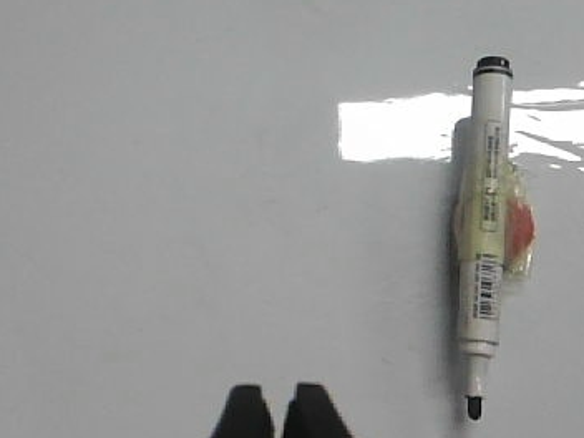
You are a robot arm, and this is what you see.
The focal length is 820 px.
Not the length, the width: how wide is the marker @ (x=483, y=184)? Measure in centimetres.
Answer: 2 cm
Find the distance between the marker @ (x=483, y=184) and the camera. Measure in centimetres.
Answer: 33 cm
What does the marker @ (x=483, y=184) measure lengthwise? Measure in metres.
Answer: 0.14 m
